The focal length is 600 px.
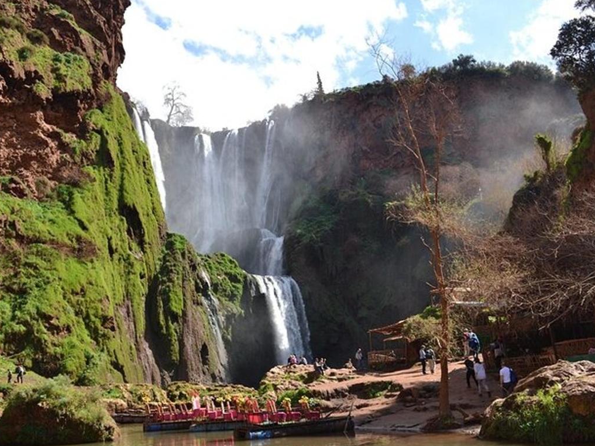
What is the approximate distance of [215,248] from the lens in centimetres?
7086

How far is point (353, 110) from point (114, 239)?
4268 centimetres

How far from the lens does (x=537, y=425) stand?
14.1 m

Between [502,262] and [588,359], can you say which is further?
[502,262]

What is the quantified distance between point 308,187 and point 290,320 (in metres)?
24.5

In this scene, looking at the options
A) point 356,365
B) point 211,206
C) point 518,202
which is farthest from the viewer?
point 211,206

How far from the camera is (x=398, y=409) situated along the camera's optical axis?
949 inches

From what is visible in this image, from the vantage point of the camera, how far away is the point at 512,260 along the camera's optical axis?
2866 cm

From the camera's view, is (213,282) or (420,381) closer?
(420,381)

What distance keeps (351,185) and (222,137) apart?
18.9 metres

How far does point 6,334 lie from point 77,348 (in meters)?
3.86

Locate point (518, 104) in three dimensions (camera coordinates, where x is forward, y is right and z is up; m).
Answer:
(71.06, 25.92, 13.87)

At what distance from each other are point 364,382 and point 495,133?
4735 cm

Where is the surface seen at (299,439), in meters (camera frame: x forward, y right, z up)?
(19.73, 0.05, -7.14)

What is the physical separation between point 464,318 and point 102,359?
20455mm

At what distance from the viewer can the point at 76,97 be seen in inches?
1665

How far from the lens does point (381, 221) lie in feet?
209

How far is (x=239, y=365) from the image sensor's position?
5157cm

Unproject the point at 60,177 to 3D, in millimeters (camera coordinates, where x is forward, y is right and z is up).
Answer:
(40059, -16050, 3052)

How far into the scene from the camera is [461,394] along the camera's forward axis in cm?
2368

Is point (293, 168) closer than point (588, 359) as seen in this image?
No

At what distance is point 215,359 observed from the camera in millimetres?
47017

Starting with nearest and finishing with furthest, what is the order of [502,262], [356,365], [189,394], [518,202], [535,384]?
[535,384]
[502,262]
[189,394]
[518,202]
[356,365]
